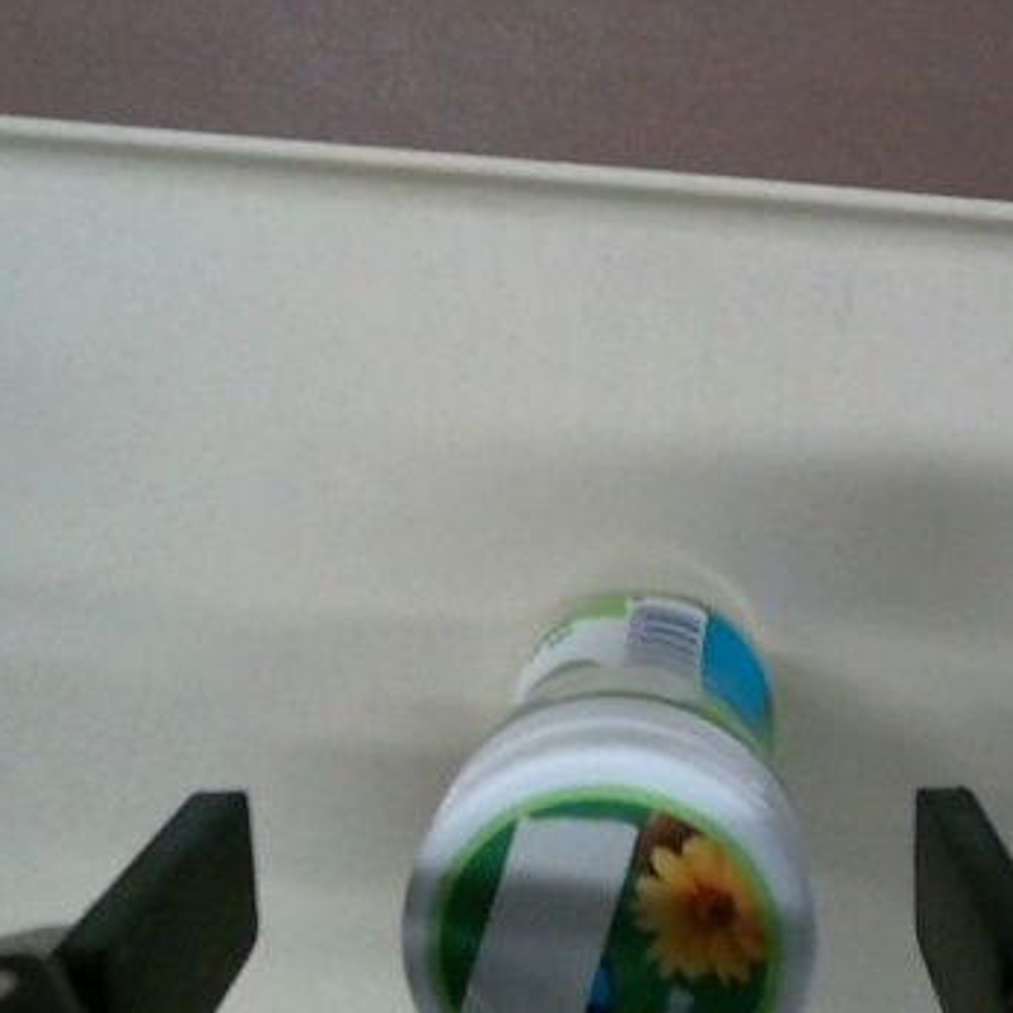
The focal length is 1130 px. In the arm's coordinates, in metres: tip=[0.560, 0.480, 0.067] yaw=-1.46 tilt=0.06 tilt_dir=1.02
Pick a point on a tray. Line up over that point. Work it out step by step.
Tray: at (150, 472)
Spot straight below the gripper: (590, 799)
Gap right in the image: about -0.099 m
Gap up in the image: about 0.035 m
Image right, in the arm's axes = (cos(yaw), sin(yaw)) = (cos(-1.46), sin(-1.46)) = (0.111, -0.994)
Image up, in the arm's axes = (-sin(yaw), cos(yaw)) = (0.994, 0.111)
Move = gap right * image right + gap up * image up = -0.099 * (0.111, -0.994) + 0.035 * (0.994, 0.111) = (0.024, 0.102) m
New position = tip + move = (0.560, 0.480) + (0.024, 0.102) = (0.584, 0.582) m
Length of the move = sqrt(0.024^2 + 0.102^2) = 0.105 m
Lined up already (within 0.02 m)? 0.105 >= 0.02, so no
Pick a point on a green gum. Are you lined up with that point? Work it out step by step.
Green gum: at (610, 897)
Spot straight below the gripper: (590, 799)
Gap right in the image: about 0.005 m
Gap up in the image: about -0.003 m
Image right, in the arm's axes = (cos(yaw), sin(yaw)) = (cos(-1.46), sin(-1.46)) = (0.111, -0.994)
Image up, in the arm's axes = (-sin(yaw), cos(yaw)) = (0.994, 0.111)
Move = gap right * image right + gap up * image up = 0.005 * (0.111, -0.994) + (-0.003) * (0.994, 0.111) = (-0.002, -0.005) m
New position = tip + move = (0.560, 0.480) + (-0.002, -0.005) = (0.558, 0.475) m
Length of the move = sqrt((-0.002)^2 + (-0.005)^2) = 0.005 m
Lined up (within 0.02 m)? 0.005 < 0.02, so yes
